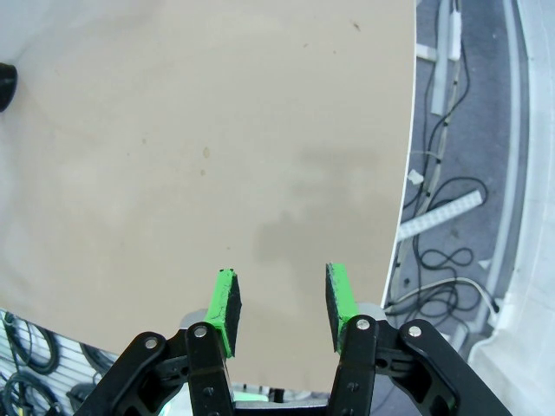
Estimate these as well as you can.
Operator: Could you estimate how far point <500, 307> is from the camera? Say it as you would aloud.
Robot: Forty-seven inches.
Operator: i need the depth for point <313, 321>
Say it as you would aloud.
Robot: Fourteen inches.
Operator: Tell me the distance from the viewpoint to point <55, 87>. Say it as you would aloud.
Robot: Thirteen inches.
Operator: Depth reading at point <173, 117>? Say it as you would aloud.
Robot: Thirteen inches.
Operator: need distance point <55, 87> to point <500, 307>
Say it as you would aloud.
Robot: Sixty-nine inches.
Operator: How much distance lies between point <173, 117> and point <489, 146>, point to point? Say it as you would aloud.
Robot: Fifty-two inches.
